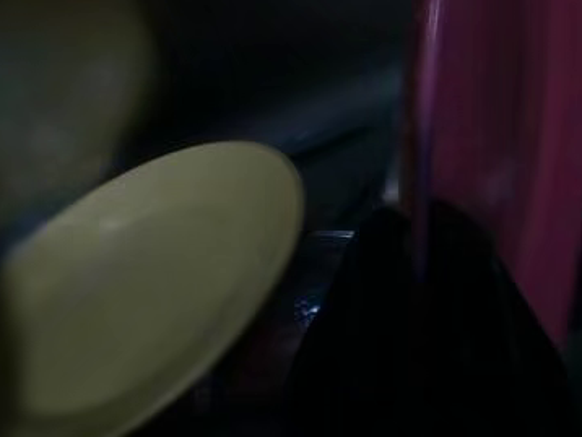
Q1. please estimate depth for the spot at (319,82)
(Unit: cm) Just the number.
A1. 46.3

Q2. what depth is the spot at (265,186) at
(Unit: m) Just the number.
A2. 0.347

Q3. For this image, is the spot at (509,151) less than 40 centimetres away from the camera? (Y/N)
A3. Y

